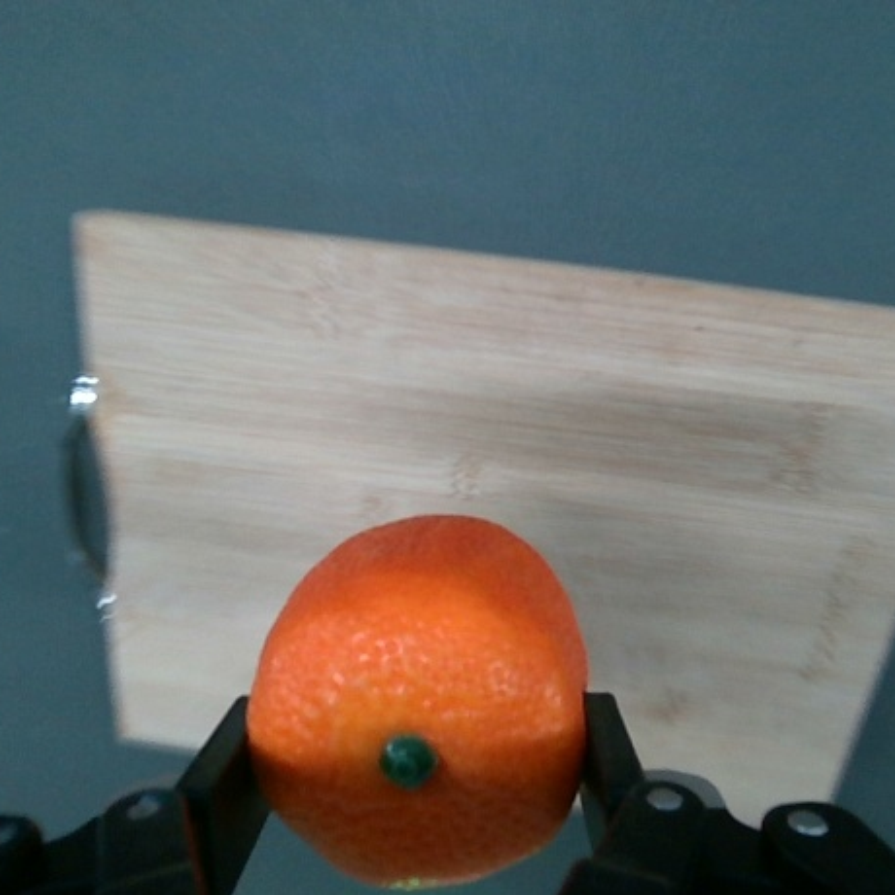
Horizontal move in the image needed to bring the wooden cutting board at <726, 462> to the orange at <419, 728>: left.
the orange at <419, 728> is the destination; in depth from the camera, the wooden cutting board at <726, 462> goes closer
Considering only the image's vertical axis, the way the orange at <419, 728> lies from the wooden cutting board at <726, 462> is down.
